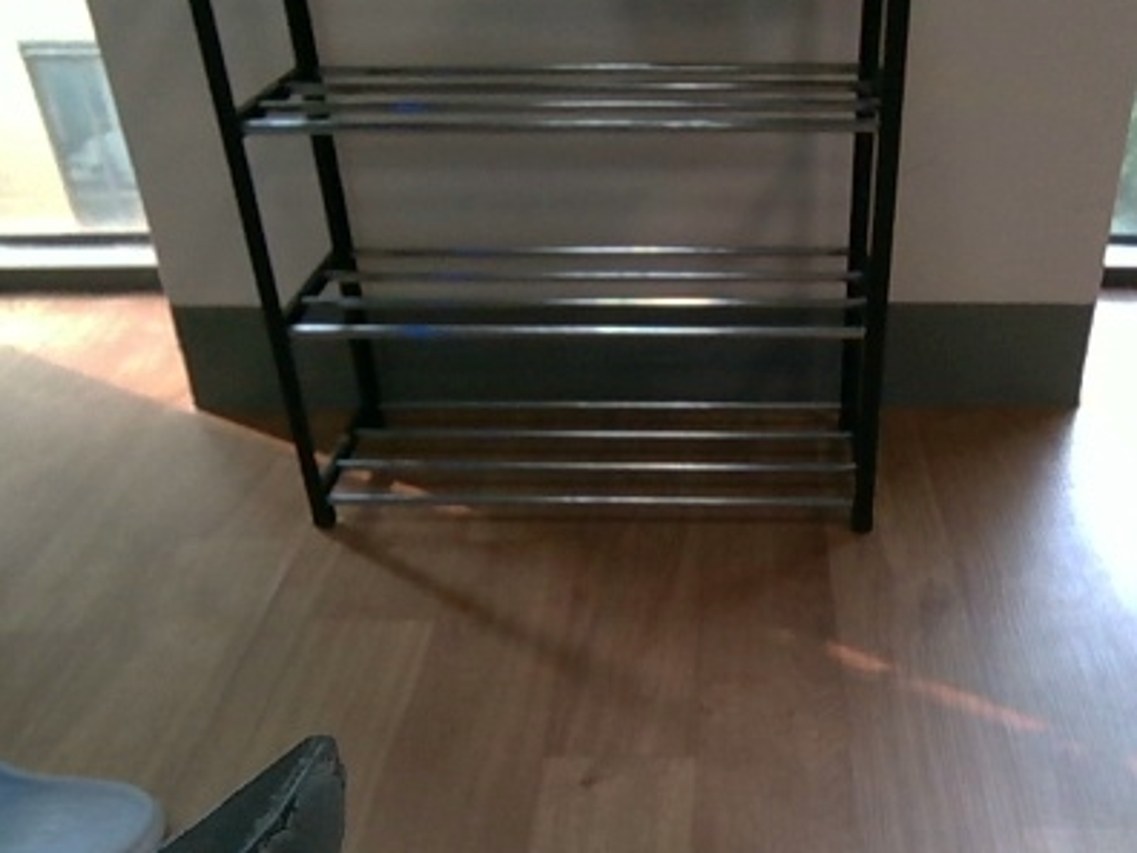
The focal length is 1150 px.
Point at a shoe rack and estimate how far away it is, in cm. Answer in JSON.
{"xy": [658, 449], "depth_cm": 116.8}
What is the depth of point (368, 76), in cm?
101.7
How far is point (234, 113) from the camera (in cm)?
89.0
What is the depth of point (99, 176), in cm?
143.3
